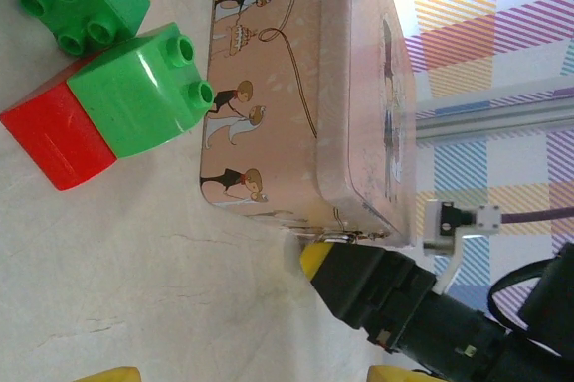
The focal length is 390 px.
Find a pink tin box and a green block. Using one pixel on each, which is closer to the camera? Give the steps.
Pink tin box: pixel (309, 138), depth ≈ 18.9 cm
Green block: pixel (141, 92), depth ≈ 12.9 cm
Depths: 12.9 < 18.9
Closer to the camera: green block
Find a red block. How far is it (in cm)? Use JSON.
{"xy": [49, 121], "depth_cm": 13.0}
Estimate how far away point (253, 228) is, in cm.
27.5
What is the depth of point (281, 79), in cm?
20.3
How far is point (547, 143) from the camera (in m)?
0.662
